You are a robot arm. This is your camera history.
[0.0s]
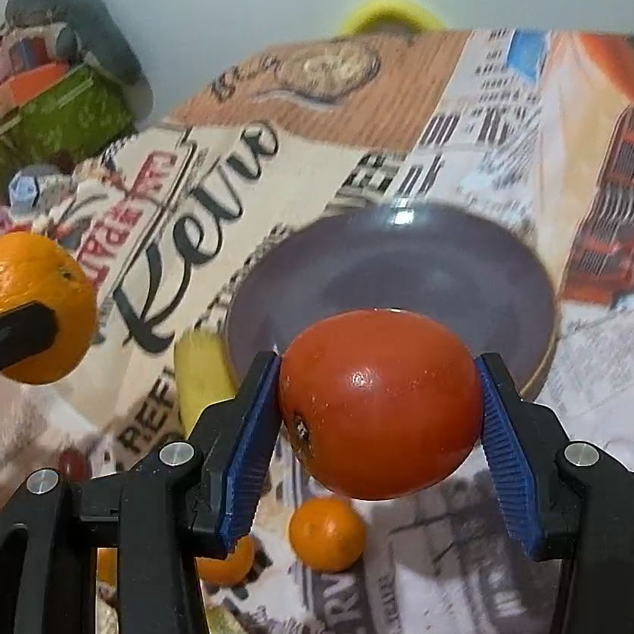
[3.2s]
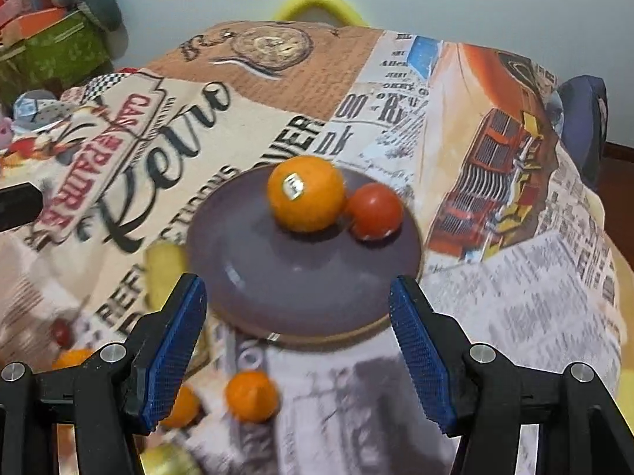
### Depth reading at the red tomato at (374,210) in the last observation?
11.2 inches

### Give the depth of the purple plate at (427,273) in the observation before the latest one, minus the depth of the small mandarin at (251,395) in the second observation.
4.3 inches

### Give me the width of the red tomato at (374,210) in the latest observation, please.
1.9 inches

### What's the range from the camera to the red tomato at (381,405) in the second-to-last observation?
3.6 inches

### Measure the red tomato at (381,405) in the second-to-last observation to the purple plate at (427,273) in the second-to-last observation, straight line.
8.4 inches

